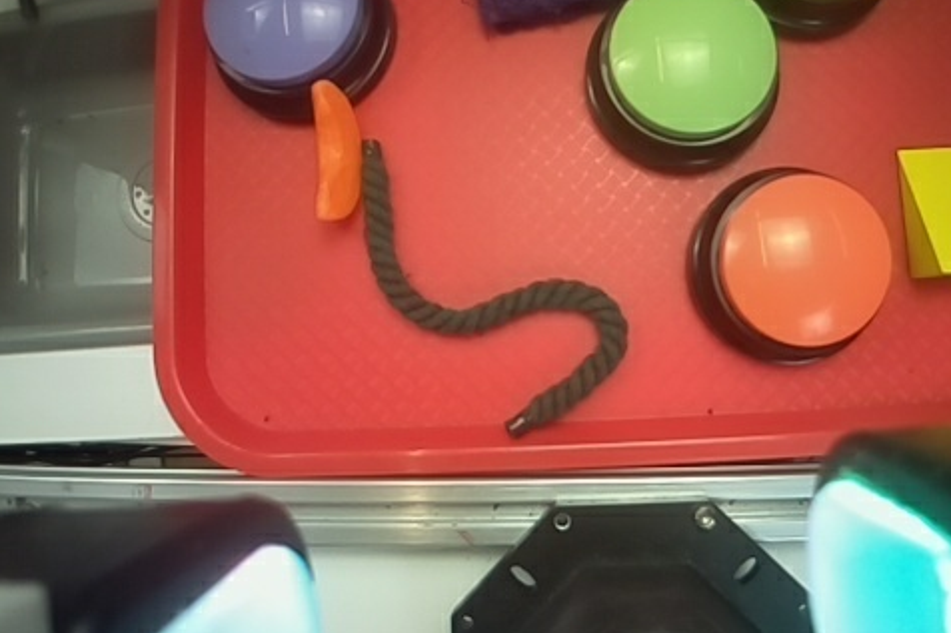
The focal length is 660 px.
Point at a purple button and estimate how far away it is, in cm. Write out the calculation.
Location: (290, 4)
Edges: (204, 13), (366, 13)
Size in the image = 366 - 204 = 162 px
Physical size: about 7.1 cm
Depth = focal length * physical size / size in the image = 660 * 7.1 / 162 = 28.9 cm
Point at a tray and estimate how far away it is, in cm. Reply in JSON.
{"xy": [262, 414], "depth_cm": 29.2}
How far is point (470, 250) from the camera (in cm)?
29.6
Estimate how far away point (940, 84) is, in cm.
30.5
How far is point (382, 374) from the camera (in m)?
0.293
